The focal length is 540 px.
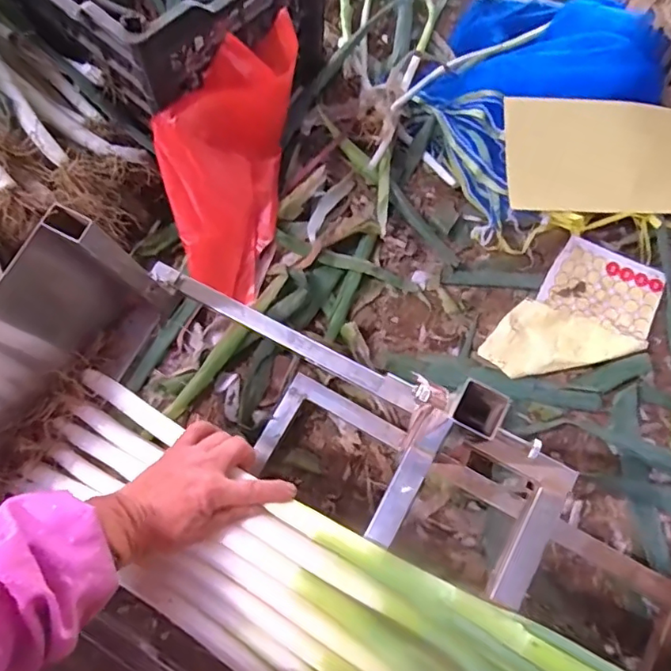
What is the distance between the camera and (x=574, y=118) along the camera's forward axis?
799mm

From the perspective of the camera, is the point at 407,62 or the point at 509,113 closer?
the point at 509,113

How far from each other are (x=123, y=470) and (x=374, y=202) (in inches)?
20.66

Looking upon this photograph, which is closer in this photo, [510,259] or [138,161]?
[138,161]

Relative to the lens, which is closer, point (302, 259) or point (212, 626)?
point (212, 626)

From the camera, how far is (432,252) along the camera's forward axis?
0.825 meters

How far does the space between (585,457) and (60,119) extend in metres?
0.820

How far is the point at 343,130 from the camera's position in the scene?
85.6 centimetres

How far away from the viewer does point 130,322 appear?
22.60 inches

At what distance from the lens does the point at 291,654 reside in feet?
1.543

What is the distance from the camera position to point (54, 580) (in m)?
0.362

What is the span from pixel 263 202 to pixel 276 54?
0.662ft

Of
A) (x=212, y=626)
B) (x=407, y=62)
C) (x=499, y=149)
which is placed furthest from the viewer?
(x=407, y=62)

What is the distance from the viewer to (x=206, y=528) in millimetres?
471

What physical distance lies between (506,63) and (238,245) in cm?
49.2

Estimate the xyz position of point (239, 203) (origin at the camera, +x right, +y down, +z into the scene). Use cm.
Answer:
(-13.1, -18.0, 73.7)

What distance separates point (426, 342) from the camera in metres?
0.789

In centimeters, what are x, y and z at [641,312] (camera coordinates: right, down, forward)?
(43.8, -3.4, 78.7)

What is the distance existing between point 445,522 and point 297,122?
24.69 inches

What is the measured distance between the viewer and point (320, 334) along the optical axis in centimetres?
77.9

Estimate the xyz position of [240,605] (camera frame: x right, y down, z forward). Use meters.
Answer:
(-0.085, 0.242, 0.485)

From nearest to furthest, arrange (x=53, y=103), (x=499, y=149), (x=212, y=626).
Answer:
(x=212, y=626) → (x=53, y=103) → (x=499, y=149)

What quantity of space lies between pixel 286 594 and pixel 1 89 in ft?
2.169
